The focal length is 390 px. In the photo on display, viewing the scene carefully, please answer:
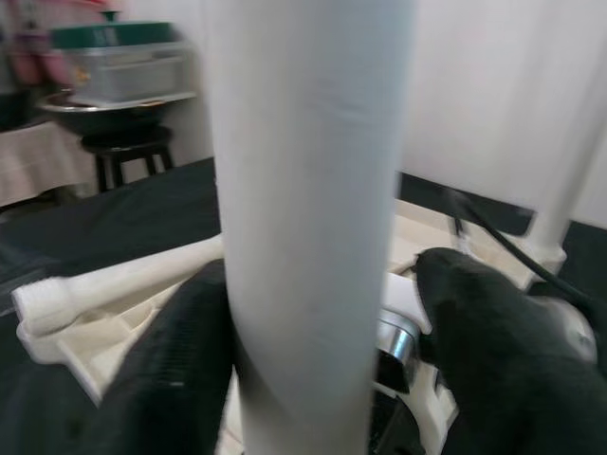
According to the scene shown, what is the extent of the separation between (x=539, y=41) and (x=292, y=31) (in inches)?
22.49

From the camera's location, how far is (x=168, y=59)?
2.909 ft

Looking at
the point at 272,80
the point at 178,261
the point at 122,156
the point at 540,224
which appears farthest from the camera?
the point at 122,156

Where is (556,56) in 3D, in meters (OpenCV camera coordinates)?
(0.312, -0.217, 0.489)

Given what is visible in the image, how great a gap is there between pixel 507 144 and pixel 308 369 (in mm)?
591

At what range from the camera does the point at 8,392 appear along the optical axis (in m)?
0.288

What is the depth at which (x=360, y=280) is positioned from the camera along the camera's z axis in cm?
6.6

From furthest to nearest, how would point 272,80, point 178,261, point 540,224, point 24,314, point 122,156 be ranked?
1. point 122,156
2. point 540,224
3. point 178,261
4. point 24,314
5. point 272,80

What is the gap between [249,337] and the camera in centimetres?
7.2

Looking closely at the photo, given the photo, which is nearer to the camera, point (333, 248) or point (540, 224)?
point (333, 248)

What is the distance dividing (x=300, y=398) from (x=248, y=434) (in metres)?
0.024

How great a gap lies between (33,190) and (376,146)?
3.936ft

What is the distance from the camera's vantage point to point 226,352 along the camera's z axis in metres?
0.076

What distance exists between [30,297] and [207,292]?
27.8cm

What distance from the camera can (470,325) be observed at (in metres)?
0.071

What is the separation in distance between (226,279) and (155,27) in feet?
3.103

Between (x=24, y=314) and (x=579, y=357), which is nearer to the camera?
(x=579, y=357)

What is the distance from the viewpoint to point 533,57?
0.505 metres

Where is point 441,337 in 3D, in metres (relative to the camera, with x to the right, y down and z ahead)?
(0.027, 0.023, 0.080)

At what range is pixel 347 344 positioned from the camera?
0.070 metres

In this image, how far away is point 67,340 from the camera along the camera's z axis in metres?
0.279

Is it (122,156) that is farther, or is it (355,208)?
(122,156)

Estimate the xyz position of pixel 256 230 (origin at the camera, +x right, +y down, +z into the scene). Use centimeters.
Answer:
(-0.9, 0.1, 6.4)
